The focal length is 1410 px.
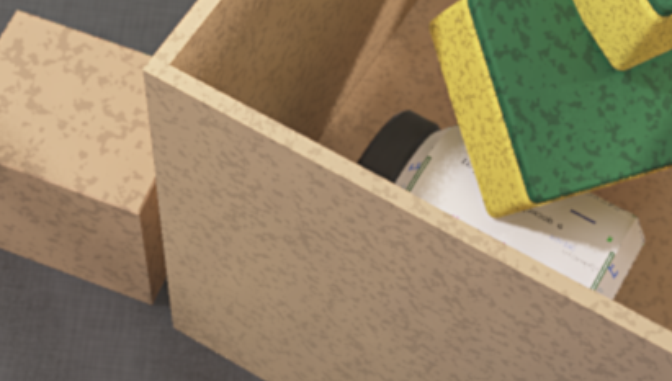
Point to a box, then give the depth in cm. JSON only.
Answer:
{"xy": [61, 157], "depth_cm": 47.3}

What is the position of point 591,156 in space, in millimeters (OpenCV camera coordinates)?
(79, -11, 440)

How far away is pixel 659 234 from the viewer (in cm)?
55.1

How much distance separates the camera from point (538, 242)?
459mm

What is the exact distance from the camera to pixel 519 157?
17.07 inches

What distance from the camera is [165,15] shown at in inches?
23.35

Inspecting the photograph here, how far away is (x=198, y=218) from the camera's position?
0.433m

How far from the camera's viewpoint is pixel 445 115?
0.572 meters

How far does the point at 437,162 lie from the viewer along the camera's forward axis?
472mm

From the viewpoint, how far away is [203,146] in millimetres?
392
